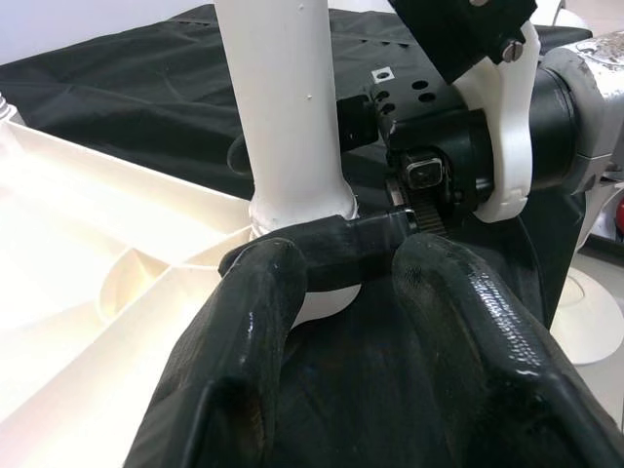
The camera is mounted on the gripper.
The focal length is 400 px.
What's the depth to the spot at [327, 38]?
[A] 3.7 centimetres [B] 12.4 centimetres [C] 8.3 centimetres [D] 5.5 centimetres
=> [B] 12.4 centimetres
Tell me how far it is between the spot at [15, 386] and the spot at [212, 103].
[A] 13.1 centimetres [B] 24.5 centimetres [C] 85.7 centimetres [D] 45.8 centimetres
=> [B] 24.5 centimetres
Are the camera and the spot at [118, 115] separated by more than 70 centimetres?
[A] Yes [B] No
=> [B] No
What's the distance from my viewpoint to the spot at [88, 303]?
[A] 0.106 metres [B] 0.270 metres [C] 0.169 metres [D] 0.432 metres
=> [C] 0.169 metres
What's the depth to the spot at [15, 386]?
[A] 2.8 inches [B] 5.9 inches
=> [B] 5.9 inches
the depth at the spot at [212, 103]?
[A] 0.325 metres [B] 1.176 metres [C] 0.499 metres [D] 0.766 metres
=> [A] 0.325 metres
